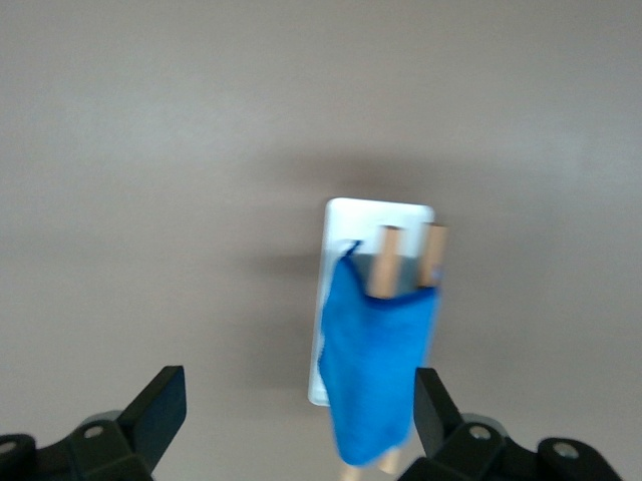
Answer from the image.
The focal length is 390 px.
Is the rods at column 383, row 264 on the gripper's line, within 1 in? True or false?
false
Is the towel at column 375, row 372 on the gripper's line, within 1.4 in? True or false?
false
